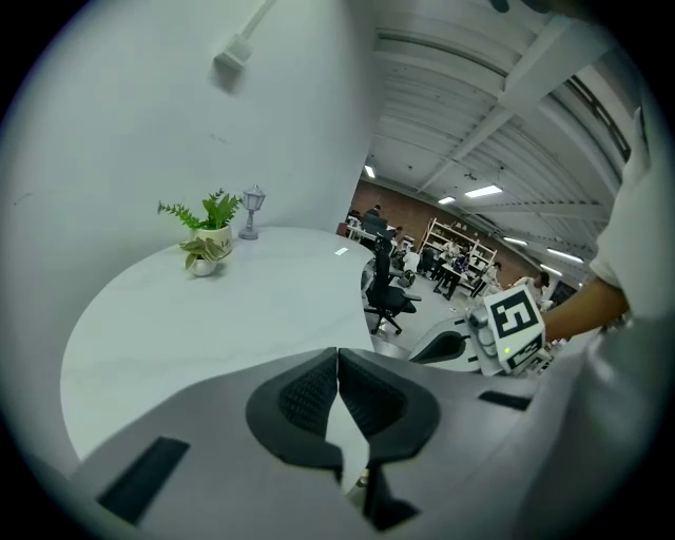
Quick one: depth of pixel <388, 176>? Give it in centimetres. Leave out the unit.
417.6
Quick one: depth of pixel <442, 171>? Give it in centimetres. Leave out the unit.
284.6
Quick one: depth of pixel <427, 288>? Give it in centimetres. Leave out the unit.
393.0
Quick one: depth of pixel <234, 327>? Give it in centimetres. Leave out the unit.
22.1
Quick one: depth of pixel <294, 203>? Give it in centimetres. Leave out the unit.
90.6
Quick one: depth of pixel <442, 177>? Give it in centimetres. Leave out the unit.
330.4
